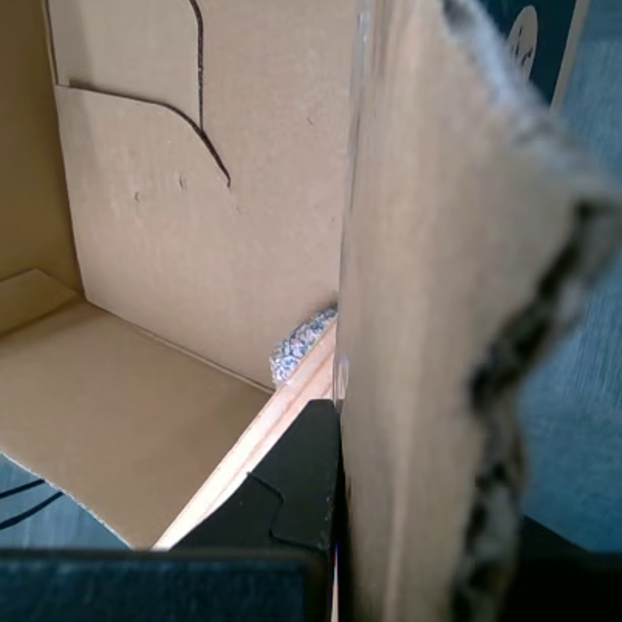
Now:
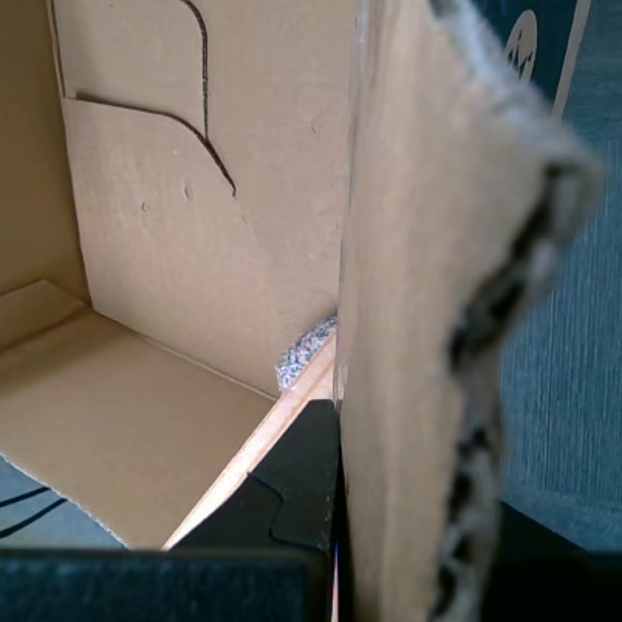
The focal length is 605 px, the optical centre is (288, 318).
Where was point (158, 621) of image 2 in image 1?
on the gripper
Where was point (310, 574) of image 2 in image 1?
on the gripper
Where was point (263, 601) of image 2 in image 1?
on the gripper
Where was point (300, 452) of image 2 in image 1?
on the gripper
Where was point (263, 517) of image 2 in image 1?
on the gripper
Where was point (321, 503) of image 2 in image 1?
on the gripper
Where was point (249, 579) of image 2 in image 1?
on the gripper
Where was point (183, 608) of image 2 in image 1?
on the gripper
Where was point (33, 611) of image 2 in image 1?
on the gripper
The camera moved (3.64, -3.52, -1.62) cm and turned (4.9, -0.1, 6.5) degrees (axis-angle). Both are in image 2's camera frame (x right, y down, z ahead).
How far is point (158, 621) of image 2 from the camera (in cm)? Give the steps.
Match in image 1: it moves with the camera, so can't triangulate
Depth by eye ~ 3.6 cm
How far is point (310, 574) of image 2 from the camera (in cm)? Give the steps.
Match in image 1: it moves with the camera, so can't triangulate
Depth by eye ~ 3.5 cm
